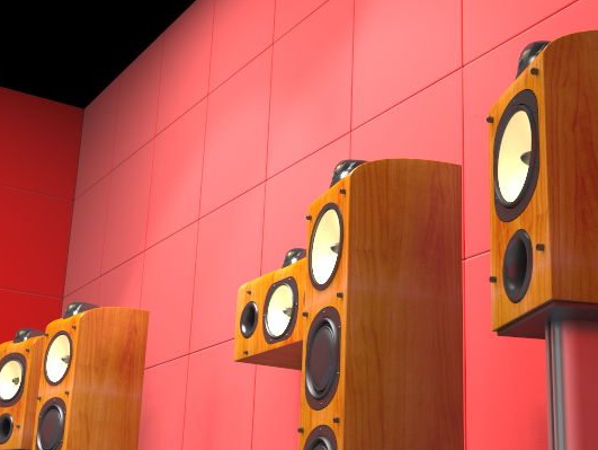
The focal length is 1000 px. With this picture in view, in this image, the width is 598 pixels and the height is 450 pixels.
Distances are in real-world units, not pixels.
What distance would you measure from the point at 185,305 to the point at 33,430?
68 centimetres

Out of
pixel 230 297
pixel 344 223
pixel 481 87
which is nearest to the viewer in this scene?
pixel 344 223

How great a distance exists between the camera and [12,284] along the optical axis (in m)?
4.83

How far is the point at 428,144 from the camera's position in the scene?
8.31 ft

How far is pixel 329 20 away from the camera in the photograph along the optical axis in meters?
3.13

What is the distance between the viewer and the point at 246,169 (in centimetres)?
344

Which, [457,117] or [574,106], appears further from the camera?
[457,117]

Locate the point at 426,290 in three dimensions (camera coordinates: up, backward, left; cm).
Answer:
(-12, -177, -23)

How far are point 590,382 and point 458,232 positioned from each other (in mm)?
590

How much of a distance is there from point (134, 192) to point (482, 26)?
7.42 feet

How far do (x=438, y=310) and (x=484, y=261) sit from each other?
1.71 ft

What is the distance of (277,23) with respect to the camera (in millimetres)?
3451

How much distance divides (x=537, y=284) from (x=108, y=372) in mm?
1946

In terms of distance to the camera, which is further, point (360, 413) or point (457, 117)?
point (457, 117)

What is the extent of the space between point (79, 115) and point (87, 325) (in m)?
2.47

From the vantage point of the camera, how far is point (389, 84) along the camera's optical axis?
275 cm

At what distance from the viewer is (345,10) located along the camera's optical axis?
3055 mm

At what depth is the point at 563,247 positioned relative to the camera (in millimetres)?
1246

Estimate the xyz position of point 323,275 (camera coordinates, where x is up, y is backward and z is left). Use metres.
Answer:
(-0.09, -1.84, -0.05)

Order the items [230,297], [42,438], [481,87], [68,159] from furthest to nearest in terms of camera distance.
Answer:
1. [68,159]
2. [230,297]
3. [42,438]
4. [481,87]

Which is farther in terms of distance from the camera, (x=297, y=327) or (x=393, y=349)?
(x=297, y=327)

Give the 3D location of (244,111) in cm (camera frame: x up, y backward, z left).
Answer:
(40, -354, 19)

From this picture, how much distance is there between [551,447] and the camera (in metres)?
1.28
